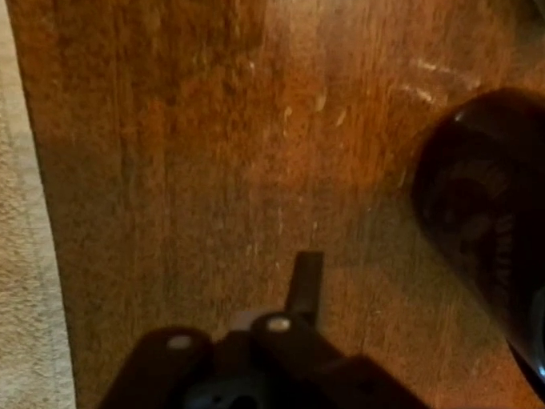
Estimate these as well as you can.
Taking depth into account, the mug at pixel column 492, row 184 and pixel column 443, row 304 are 94 mm apart.
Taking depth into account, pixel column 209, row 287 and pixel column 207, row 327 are 19 mm apart.
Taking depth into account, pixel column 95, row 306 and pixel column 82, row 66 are 92 mm apart.
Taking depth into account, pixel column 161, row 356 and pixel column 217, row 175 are 122 mm apart.
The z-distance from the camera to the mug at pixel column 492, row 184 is 187 mm.
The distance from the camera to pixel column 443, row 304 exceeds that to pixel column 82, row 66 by 60 mm.
